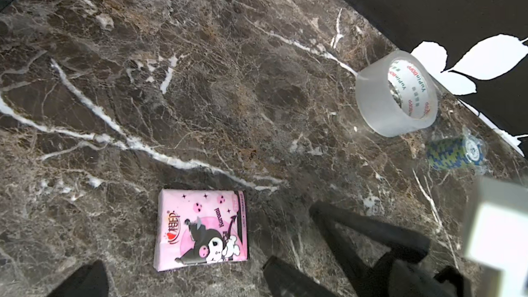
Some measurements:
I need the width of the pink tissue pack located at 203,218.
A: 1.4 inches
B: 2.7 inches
B: 2.7 inches
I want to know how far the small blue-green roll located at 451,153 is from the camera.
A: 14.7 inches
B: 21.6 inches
A: 14.7 inches
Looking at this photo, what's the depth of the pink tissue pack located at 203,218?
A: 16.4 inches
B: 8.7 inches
B: 8.7 inches
